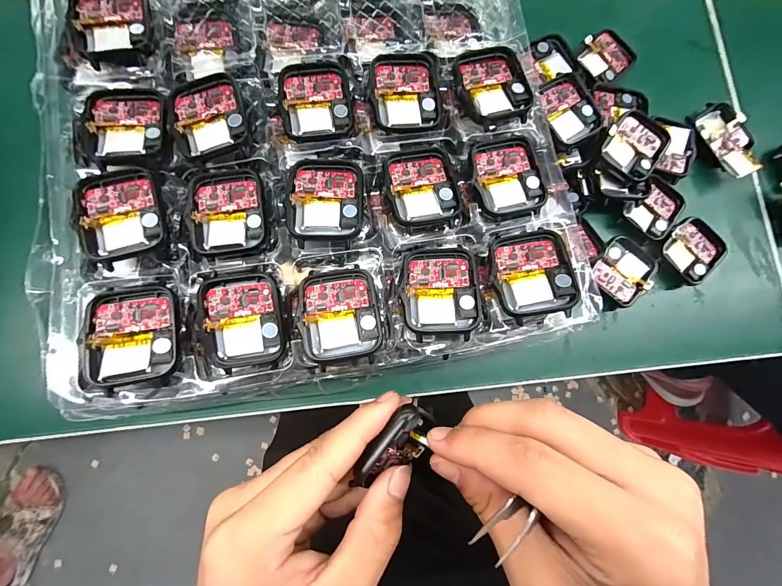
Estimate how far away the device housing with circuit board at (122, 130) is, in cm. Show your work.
Endpoints: (81, 122), (163, 122)
Actual size: about 4.3 cm
Size in pixels = 163 - 81 = 82 px
Focal length: about 340 px
Distance from the camera = focal length * actual size / size in pixels = 340 * 4.3 / 82 = 17.8 cm
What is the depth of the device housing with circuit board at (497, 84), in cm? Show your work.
Endpoints: (492, 47), (492, 128)
Actual size: about 4.5 cm
Size in pixels = 128 - 47 = 81 px
Distance from the camera = focal length * actual size / size in pixels = 340 * 4.5 / 81 = 18.9 cm
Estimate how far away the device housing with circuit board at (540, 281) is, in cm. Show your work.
Endpoints: (492, 283), (571, 269)
Actual size: about 4.1 cm
Size in pixels = sqrt((571 - 492)^2 + (283 - 269)^2) = 80 px
Distance from the camera = focal length * actual size / size in pixels = 340 * 4.1 / 80 = 17.4 cm
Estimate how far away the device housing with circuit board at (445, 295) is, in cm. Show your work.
Endpoints: (421, 251), (421, 341)
Actual size: about 4.5 cm
Size in pixels = 341 - 251 = 90 px
Distance from the camera = focal length * actual size / size in pixels = 340 * 4.5 / 90 = 17.0 cm
